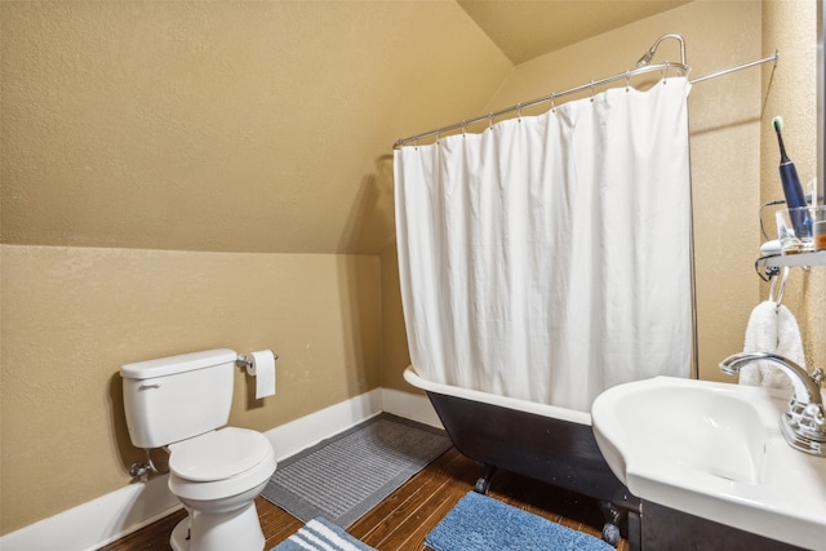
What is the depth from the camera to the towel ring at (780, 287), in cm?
104.0
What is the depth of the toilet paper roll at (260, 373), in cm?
202.3
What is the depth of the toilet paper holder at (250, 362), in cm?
202.0
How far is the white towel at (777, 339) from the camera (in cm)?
103.0
